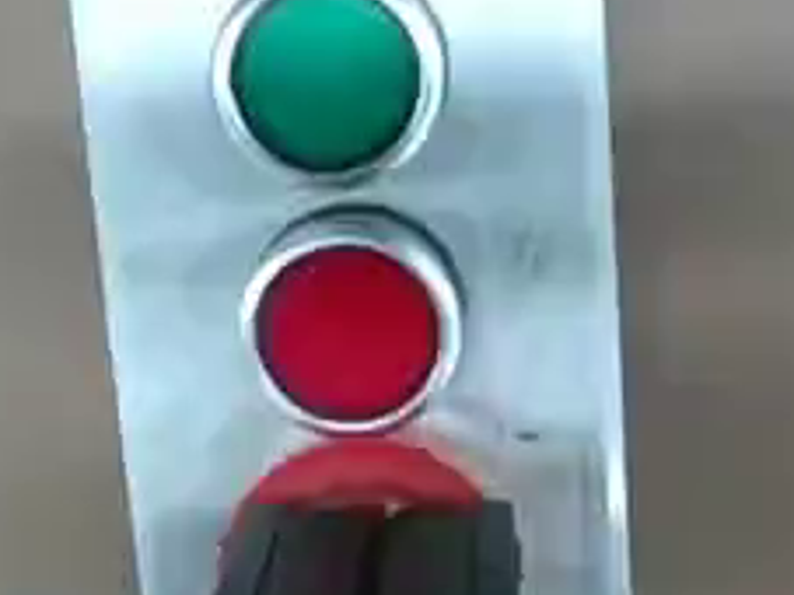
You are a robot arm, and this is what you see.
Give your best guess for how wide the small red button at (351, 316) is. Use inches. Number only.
0.9
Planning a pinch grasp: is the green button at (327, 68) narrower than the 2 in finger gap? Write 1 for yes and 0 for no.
1
